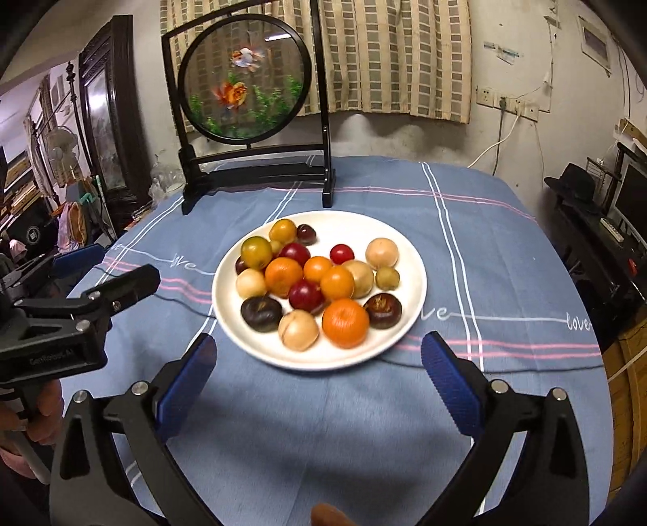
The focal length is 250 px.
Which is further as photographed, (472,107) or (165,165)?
(165,165)

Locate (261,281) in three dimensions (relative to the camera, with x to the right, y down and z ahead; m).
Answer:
(-0.069, 0.019, 0.281)

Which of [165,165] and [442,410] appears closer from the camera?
[442,410]

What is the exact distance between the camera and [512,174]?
0.864 meters

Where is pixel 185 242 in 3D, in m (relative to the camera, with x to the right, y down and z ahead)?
(-0.258, -0.043, 0.423)

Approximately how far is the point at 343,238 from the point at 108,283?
0.310 meters

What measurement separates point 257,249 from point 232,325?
0.090 metres

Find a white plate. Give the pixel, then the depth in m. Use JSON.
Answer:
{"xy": [416, 259], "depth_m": 0.291}

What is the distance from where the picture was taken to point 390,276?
0.917 ft

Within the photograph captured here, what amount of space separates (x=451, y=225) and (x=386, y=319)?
0.767 feet

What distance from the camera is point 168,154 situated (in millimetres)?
1255

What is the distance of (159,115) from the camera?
107.5cm

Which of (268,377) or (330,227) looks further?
(330,227)

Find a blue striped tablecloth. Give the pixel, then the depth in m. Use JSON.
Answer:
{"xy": [505, 242], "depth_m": 0.324}

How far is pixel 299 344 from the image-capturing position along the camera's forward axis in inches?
8.95

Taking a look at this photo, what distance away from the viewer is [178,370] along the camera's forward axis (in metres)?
0.073

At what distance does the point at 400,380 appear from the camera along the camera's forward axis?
20.8cm

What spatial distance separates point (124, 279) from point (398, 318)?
0.233m

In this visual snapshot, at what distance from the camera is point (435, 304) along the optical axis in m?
0.267
